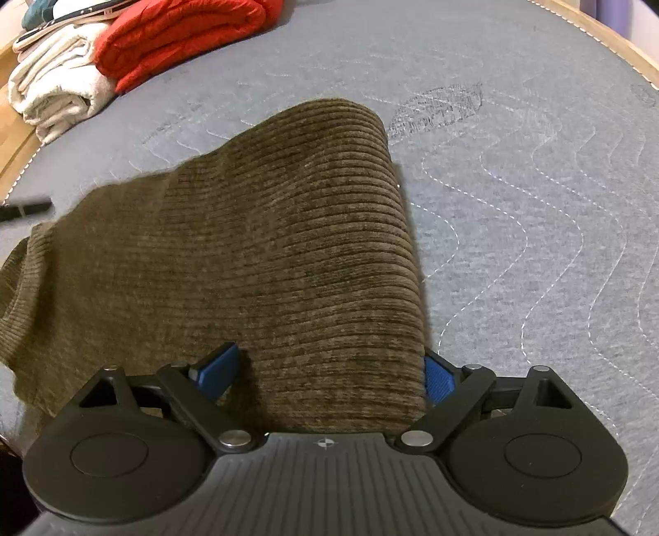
Q1. Judging from the image, how far is the surface at (578, 205) from the surface at (389, 106) (cm)? Reply in plain English.
A1. Roughly 24.3 cm in a straight line.

Q2. Judging from the image, how far is the surface at (346, 58) from the surface at (555, 305) (cm)? Reply in plain English.
A2. Roughly 47.5 cm in a straight line.

Q3. Judging from the image, how far is the surface at (460, 104) from the surface at (442, 336) (cm)? Reply in plain English.
A3. Roughly 28.8 cm in a straight line.

Q4. Depth to the surface at (578, 205), please. Answer in cm. Reply in plain English.
A4. Depth: 21.9 cm.

Q5. Give me the depth of the surface at (460, 104). Answer in cm. Reply in plain English.
A5. Somewhere near 31.2 cm.

